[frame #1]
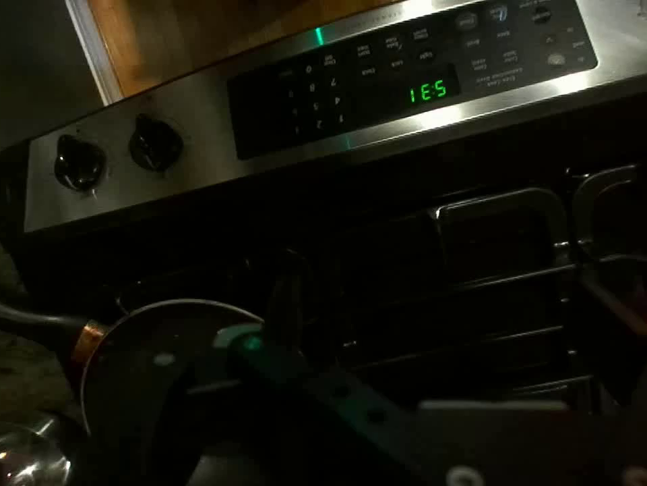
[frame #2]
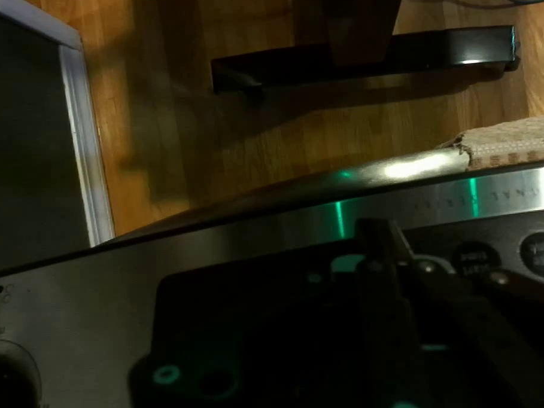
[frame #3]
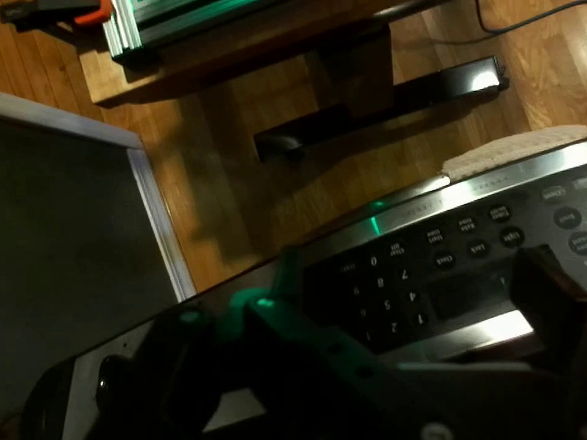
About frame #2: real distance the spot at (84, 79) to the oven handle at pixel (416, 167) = 102 cm
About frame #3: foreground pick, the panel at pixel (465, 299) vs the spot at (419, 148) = the panel at pixel (465, 299)
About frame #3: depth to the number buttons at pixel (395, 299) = 33 cm
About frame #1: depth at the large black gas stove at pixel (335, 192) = 45 cm
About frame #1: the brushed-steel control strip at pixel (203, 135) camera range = 45 cm
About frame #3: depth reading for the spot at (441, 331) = 31 cm
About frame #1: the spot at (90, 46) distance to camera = 125 cm
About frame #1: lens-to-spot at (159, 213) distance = 46 cm
